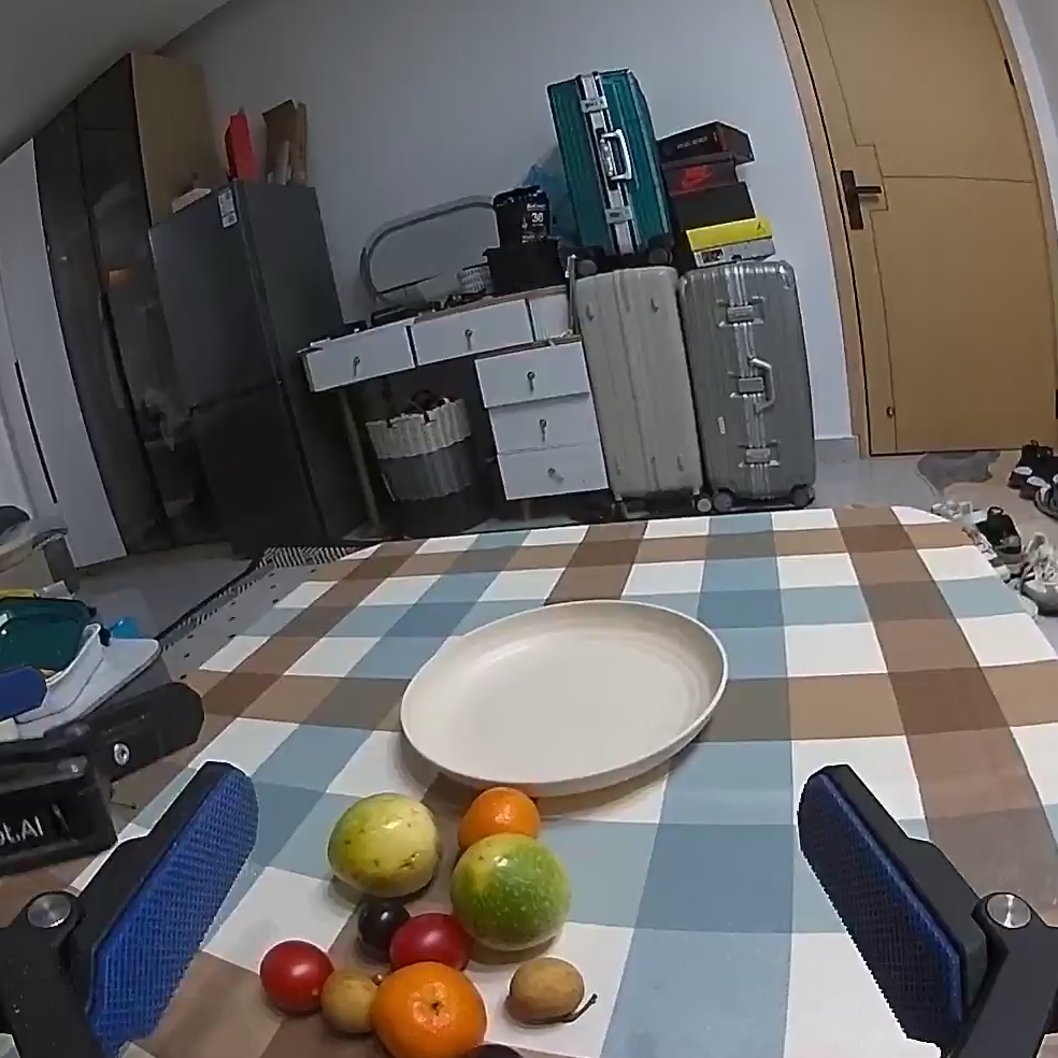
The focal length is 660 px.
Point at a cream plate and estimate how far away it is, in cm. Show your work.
Location: (577, 695)
Edge pixels: (401, 724), (726, 672)
Apparent size = √((726 − 401)² + (724 − 672)²) = 329 px
Actual size ≈ 19.5 cm
Depth = focal length × actual size ÷ apparent size = 660 × 19.5 ÷ 329 = 39.1 cm
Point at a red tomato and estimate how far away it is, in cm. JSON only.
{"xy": [296, 971], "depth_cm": 22.0}
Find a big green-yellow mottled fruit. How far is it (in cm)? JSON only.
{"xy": [511, 884], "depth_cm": 22.6}
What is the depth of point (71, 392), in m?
2.553
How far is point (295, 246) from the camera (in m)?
2.156
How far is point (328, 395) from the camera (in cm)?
230.3
